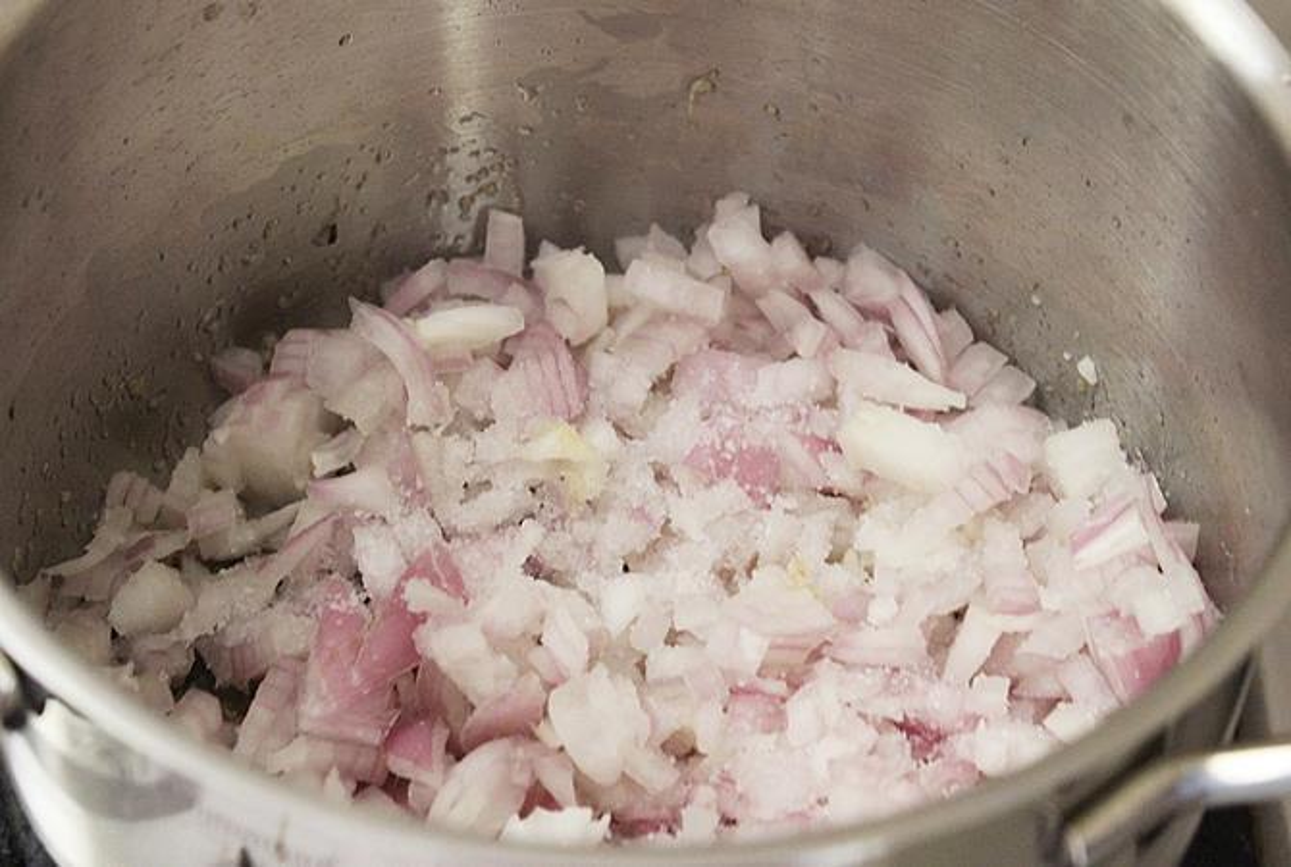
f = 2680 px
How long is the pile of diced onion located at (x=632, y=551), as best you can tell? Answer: 16.0 cm.
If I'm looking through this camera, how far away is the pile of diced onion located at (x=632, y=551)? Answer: 37.1 cm.
